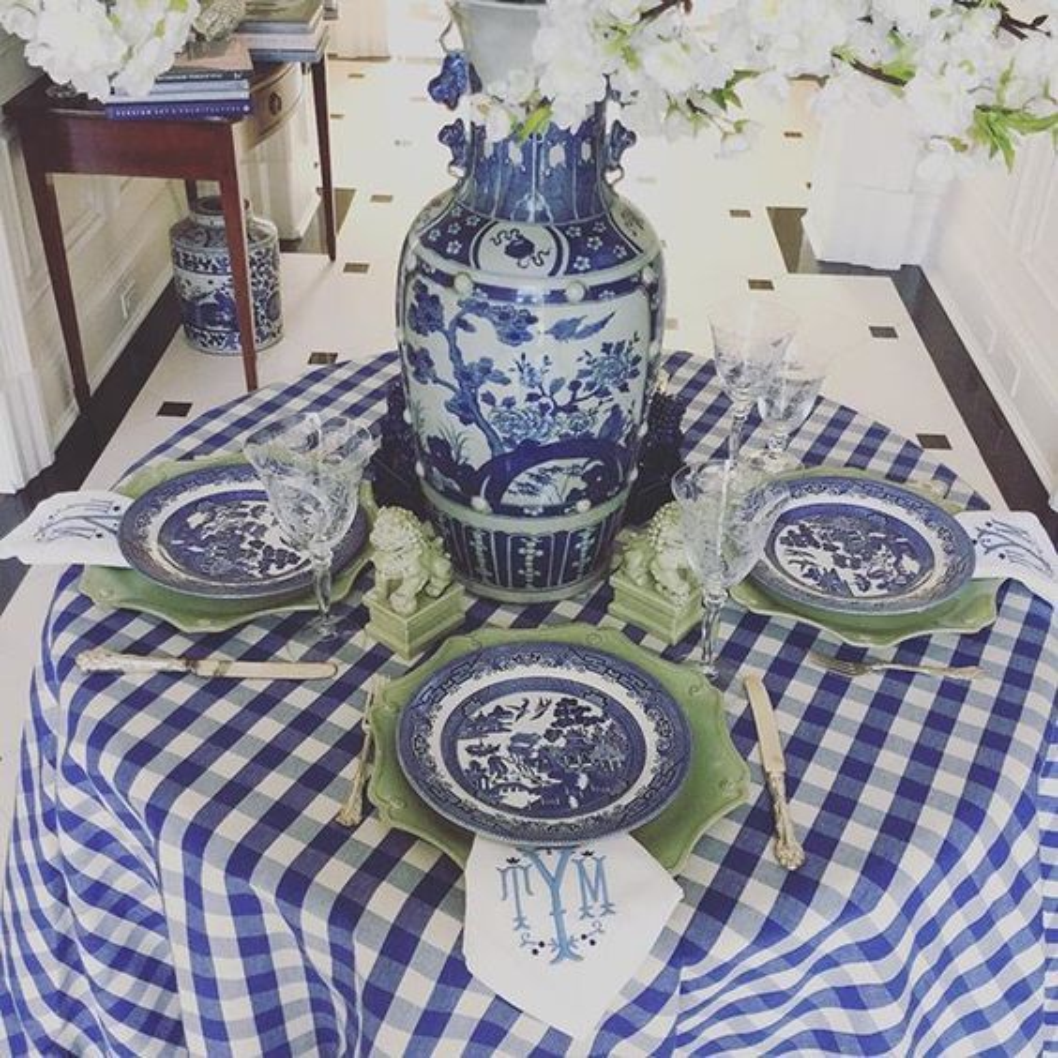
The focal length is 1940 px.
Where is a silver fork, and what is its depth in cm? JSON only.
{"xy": [884, 666], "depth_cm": 177.8}
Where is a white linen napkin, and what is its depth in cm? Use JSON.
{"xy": [563, 923], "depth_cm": 152.7}
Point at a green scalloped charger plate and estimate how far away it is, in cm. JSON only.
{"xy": [661, 831], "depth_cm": 160.5}
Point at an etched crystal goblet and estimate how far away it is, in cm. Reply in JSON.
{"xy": [314, 496], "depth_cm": 174.0}
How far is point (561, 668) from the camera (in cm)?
172.7
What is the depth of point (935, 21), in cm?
134.0
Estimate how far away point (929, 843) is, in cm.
159.7
